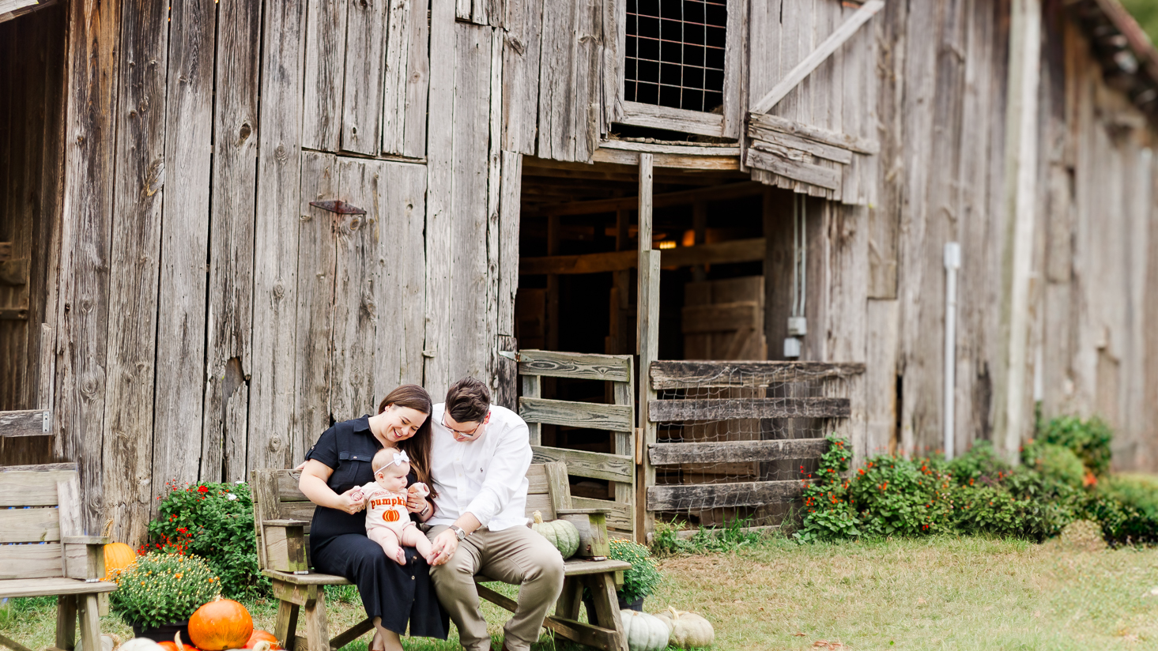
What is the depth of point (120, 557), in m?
9.344
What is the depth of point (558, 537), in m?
7.875
